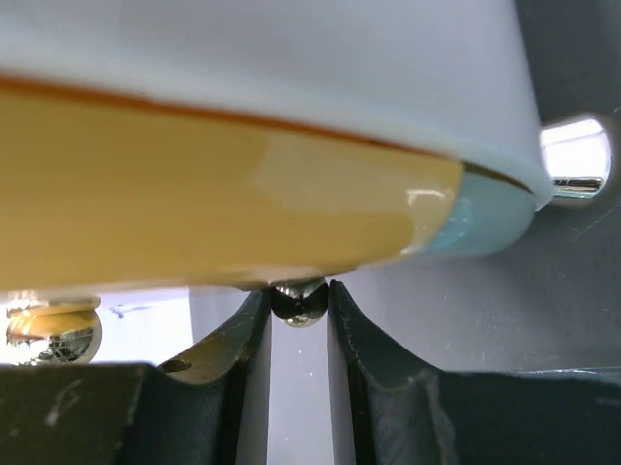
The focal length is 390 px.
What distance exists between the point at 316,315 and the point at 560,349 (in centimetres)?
7.7

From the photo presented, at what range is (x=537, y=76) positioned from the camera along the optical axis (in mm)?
117

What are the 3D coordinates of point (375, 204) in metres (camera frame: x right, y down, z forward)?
(0.013, -0.005, 0.076)

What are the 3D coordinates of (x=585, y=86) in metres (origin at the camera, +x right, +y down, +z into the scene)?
(0.076, -0.041, 0.106)

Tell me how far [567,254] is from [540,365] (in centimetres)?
3.8

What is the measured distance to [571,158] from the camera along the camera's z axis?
10.8 cm

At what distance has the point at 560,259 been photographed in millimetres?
116

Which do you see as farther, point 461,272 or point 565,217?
point 461,272

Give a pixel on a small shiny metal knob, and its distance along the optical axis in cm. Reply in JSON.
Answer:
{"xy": [301, 303], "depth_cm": 13.0}

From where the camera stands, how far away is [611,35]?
0.10 metres

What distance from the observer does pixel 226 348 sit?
0.08 m

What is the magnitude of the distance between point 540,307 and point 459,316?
0.113 feet

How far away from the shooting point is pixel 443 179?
3.12 inches

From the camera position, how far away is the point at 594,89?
0.10 meters

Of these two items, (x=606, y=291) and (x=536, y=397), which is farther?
(x=606, y=291)

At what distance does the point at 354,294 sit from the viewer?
0.716 ft

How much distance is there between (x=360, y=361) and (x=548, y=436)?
0.05 metres

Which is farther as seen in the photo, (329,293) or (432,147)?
(329,293)
